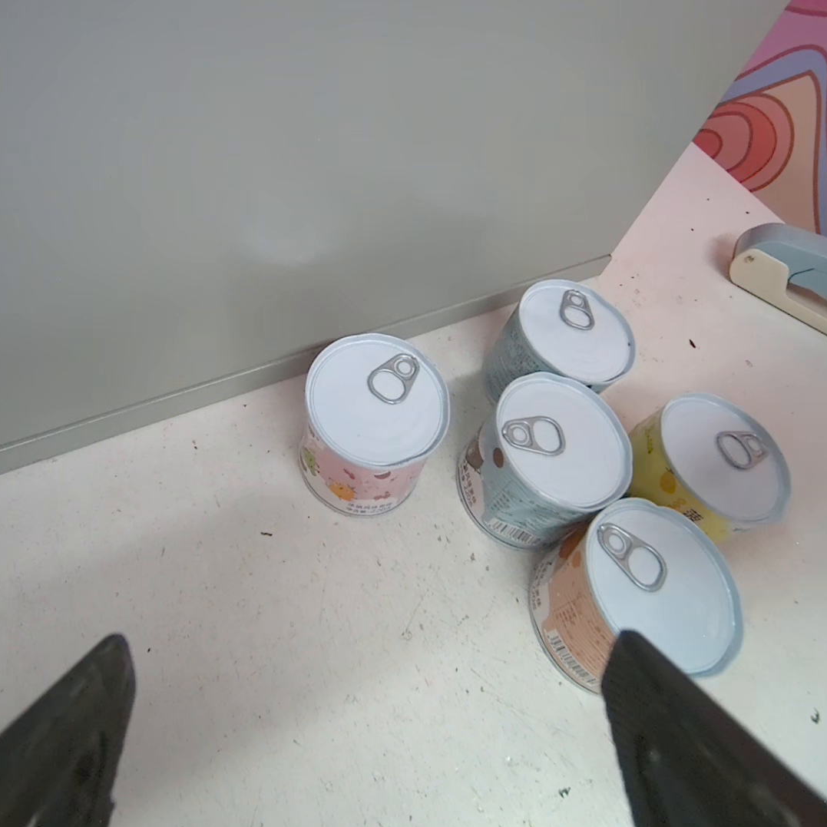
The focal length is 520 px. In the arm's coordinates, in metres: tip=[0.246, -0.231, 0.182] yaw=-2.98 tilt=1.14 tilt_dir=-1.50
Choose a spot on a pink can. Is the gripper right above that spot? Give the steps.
Pink can: pixel (375, 414)
Spot straight below the gripper: (284, 747)
Error right in the picture ≈ 0.028 m
Error up in the picture ≈ 0.125 m
Picture right, in the arm's axes = (cos(yaw), sin(yaw)) = (cos(-2.98), sin(-2.98)) = (-0.987, -0.161)
Picture up, in the arm's axes = (-sin(yaw), cos(yaw)) = (0.161, -0.987)
Move = error right × picture right + error up × picture up = 0.028 × (-0.987, -0.161) + 0.125 × (0.161, -0.987) = (-0.008, -0.128) m
New position = tip + move = (0.246, -0.231) + (-0.008, -0.128) = (0.238, -0.359) m
Distance to move = √((-0.008)² + (-0.128)²) = 0.128 m
Lined up (within 0.02 m)? 0.128 ≥ 0.02, so no
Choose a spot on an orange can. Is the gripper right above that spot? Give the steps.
Orange can: pixel (659, 583)
Spot straight below the gripper: (284, 747)
Error right in the picture ≈ 0.160 m
Error up in the picture ≈ 0.055 m
Picture right, in the arm's axes = (cos(yaw), sin(yaw)) = (cos(-2.98), sin(-2.98)) = (-0.987, -0.161)
Picture up, in the arm's axes = (-sin(yaw), cos(yaw)) = (0.161, -0.987)
Move = error right × picture right + error up × picture up = 0.160 × (-0.987, -0.161) + 0.055 × (0.161, -0.987) = (-0.149, -0.080) m
New position = tip + move = (0.246, -0.231) + (-0.149, -0.080) = (0.097, -0.311) m
Distance to move = √((-0.149)² + (-0.080)²) = 0.169 m
Lined up (within 0.02 m)? 0.169 ≥ 0.02, so no
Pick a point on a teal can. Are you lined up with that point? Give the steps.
Teal can: pixel (571, 332)
Spot straight below the gripper: (284, 747)
Error right in the picture ≈ 0.150 m
Error up in the picture ≈ 0.192 m
Picture right, in the arm's axes = (cos(yaw), sin(yaw)) = (cos(-2.98), sin(-2.98)) = (-0.987, -0.161)
Picture up, in the arm's axes = (-sin(yaw), cos(yaw)) = (0.161, -0.987)
Move = error right × picture right + error up × picture up = 0.150 × (-0.987, -0.161) + 0.192 × (0.161, -0.987) = (-0.117, -0.214) m
New position = tip + move = (0.246, -0.231) + (-0.117, -0.214) = (0.129, -0.445) m
Distance to move = √((-0.117)² + (-0.214)²) = 0.244 m
Lined up (within 0.02 m)? 0.244 ≥ 0.02, so no
